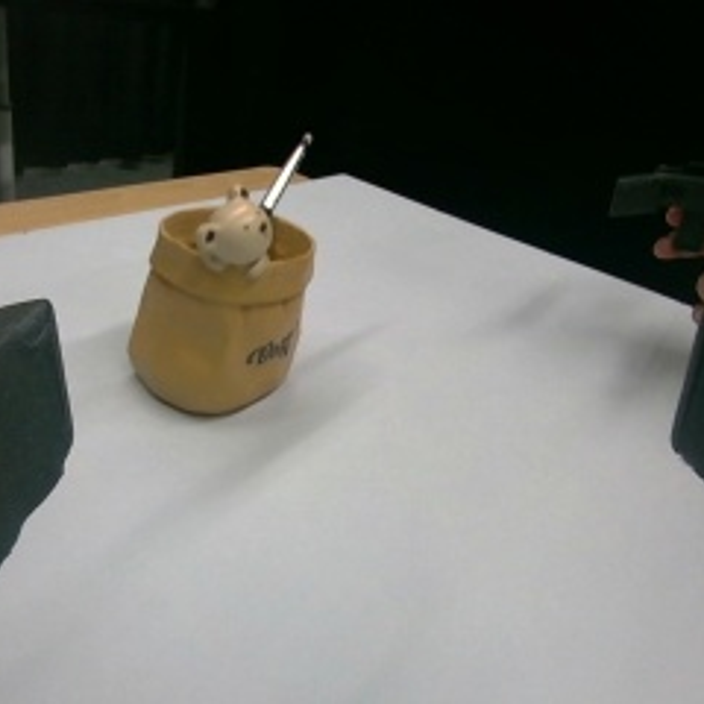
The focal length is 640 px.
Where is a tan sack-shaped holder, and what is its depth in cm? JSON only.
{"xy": [224, 321], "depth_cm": 27.7}
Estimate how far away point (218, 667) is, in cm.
19.6
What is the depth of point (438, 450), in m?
0.319
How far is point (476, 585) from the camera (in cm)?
24.8
